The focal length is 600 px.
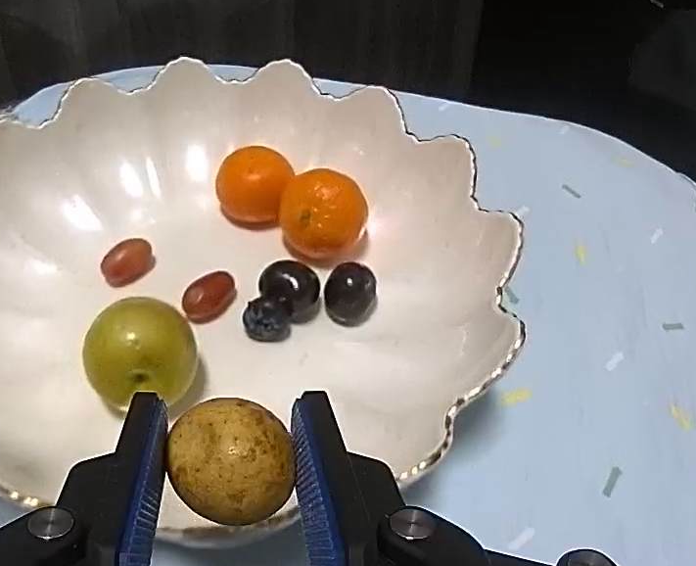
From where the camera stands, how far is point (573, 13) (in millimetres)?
527

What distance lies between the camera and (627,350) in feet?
0.99

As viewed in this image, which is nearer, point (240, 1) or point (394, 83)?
point (240, 1)

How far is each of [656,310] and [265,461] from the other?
29.2 centimetres

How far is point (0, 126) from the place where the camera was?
0.28m

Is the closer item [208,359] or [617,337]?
[208,359]

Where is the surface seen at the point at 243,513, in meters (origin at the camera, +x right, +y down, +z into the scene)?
(-0.018, 0.044, 0.108)

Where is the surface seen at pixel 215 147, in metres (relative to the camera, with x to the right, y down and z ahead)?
(-0.078, -0.082, 0.350)

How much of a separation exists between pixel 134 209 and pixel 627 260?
0.992 ft

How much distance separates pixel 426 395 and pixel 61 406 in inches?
6.24

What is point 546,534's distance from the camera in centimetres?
23.2

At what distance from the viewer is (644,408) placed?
0.908 feet

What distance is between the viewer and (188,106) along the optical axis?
0.34m

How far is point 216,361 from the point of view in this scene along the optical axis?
27.4cm

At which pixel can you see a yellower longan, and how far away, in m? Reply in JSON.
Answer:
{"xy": [232, 461], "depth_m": 0.106}

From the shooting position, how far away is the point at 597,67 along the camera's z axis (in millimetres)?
528

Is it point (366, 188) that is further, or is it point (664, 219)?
point (664, 219)

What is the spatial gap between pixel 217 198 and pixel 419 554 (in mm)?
282
